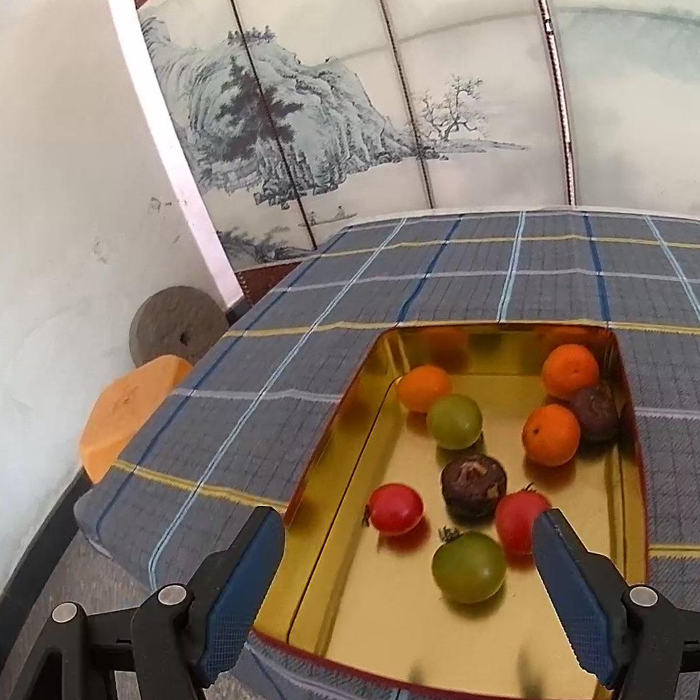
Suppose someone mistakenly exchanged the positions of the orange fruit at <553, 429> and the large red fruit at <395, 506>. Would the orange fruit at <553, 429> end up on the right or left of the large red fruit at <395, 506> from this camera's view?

Left.

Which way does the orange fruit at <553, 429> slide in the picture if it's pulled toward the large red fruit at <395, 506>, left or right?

Left.

